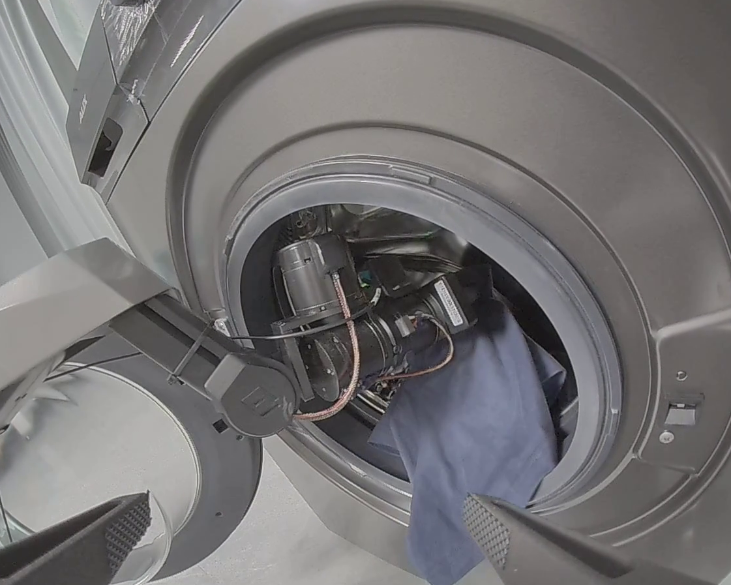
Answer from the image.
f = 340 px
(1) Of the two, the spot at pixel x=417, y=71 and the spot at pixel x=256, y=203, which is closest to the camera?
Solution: spot at pixel x=417, y=71
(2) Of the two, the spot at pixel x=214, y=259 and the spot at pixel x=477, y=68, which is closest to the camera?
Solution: spot at pixel x=477, y=68
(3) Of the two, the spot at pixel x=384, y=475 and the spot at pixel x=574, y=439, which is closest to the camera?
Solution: spot at pixel x=574, y=439
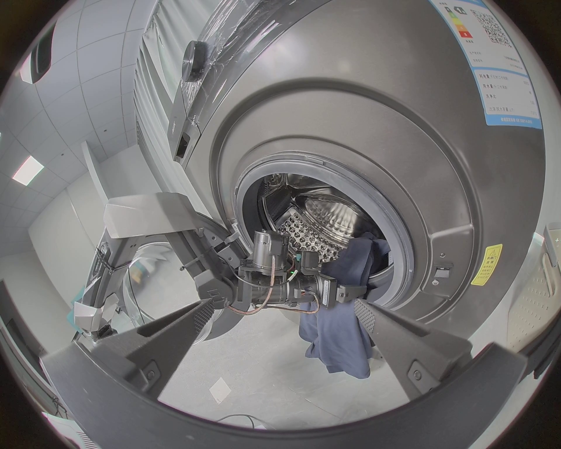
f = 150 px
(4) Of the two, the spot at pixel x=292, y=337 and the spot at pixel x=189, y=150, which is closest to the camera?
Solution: spot at pixel x=189, y=150
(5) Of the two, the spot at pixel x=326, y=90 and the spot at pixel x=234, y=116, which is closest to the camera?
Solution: spot at pixel x=326, y=90
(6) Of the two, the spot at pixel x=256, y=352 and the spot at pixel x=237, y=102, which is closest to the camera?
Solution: spot at pixel x=237, y=102
